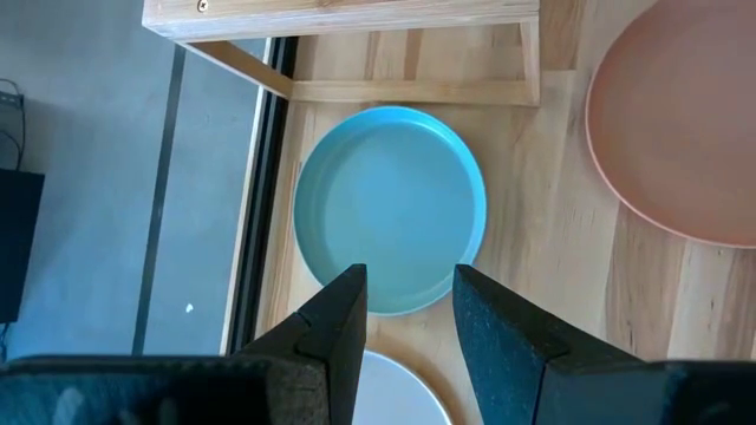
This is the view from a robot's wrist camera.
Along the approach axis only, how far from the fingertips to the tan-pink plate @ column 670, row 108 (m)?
~0.189 m
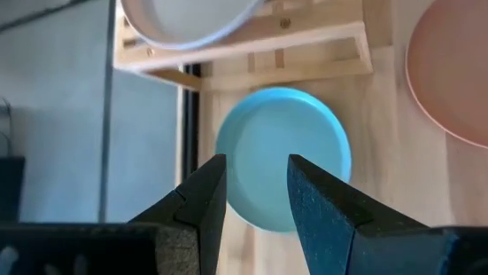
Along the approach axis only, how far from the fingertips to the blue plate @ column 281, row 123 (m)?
~0.271 m
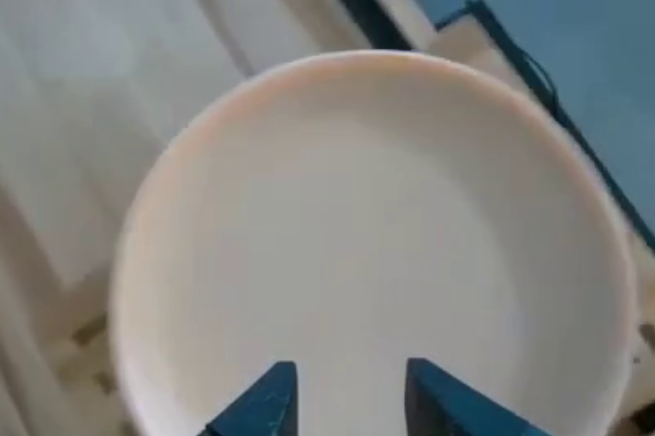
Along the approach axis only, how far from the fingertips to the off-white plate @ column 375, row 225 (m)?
~0.112 m
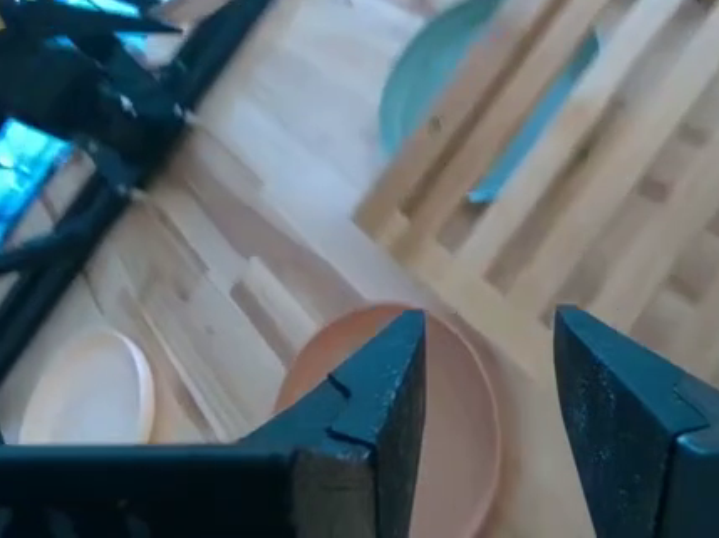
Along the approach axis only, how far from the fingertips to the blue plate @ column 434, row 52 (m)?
~0.405 m
